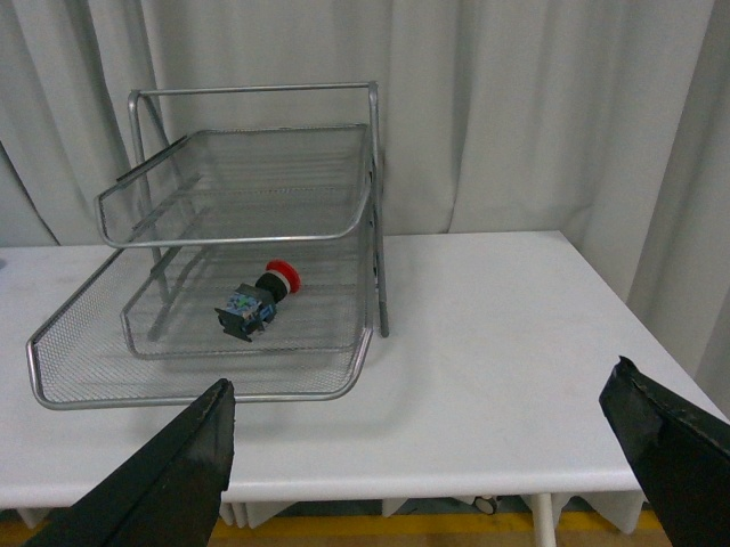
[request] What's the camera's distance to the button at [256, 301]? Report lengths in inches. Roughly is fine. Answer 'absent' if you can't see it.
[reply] The depth at the button at [256, 301] is 16in.
